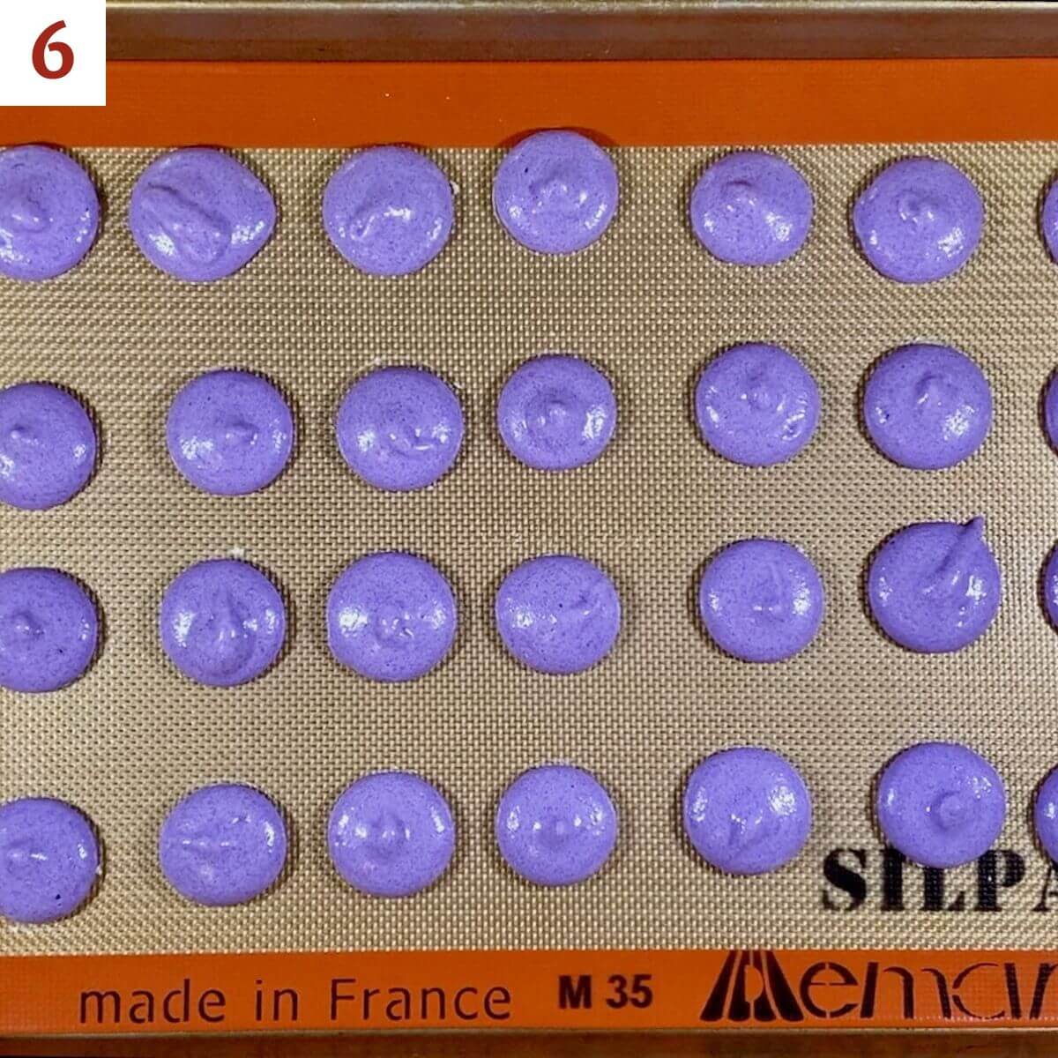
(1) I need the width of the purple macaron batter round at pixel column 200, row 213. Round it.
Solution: 4 cm
